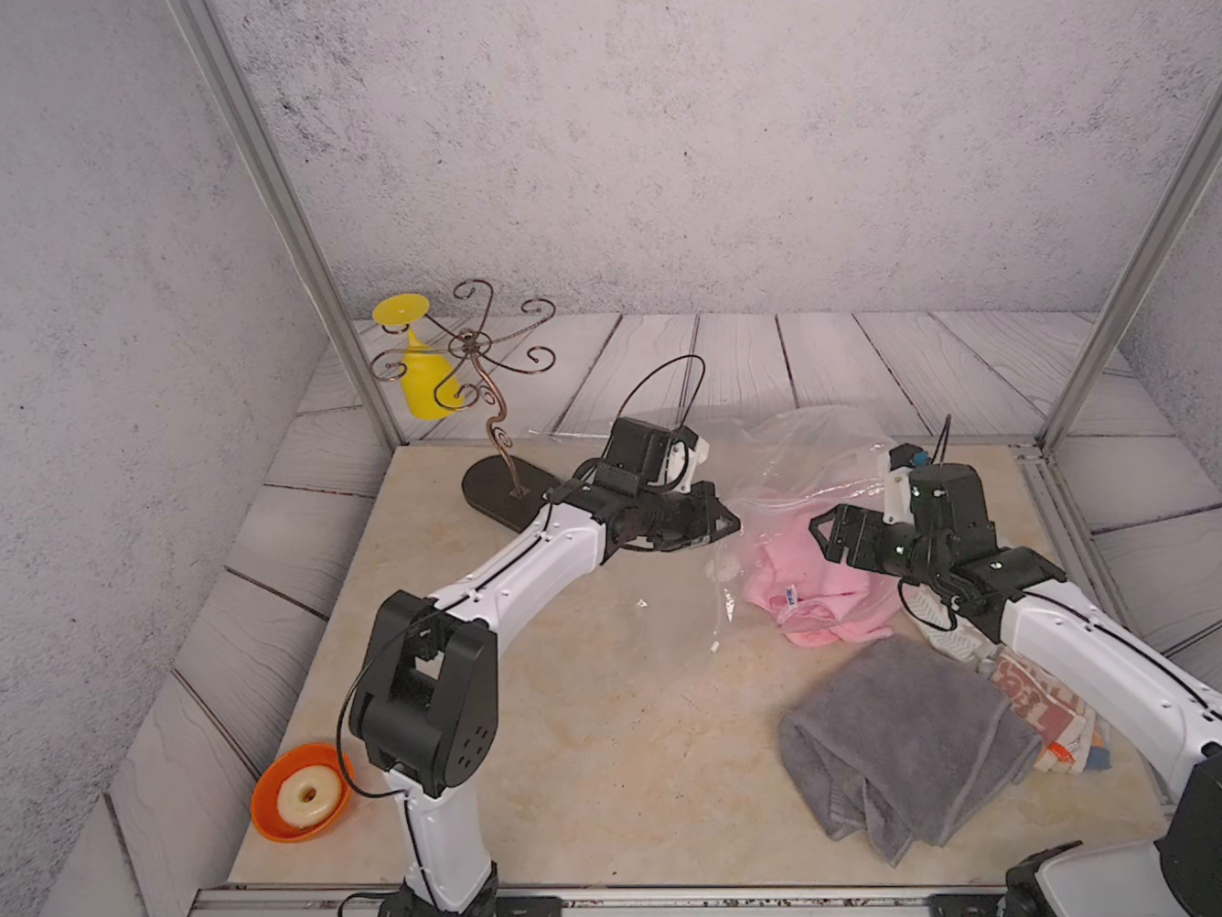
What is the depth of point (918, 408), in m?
1.23
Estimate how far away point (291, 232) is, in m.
0.94
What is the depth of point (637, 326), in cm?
109.9
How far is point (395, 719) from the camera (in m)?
0.50
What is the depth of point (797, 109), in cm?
85.7
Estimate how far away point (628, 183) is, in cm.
93.2
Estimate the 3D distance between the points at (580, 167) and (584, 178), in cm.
1.6
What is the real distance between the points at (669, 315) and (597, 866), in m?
0.77
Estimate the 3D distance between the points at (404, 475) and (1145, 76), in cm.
120.0
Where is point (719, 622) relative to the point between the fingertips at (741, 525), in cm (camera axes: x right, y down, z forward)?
-3.0, 11.4, -4.9
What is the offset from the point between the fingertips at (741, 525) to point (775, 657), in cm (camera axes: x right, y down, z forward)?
5.4, 18.8, 8.8
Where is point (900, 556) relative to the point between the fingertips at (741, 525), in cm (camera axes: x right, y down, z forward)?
15.3, 2.5, -15.8
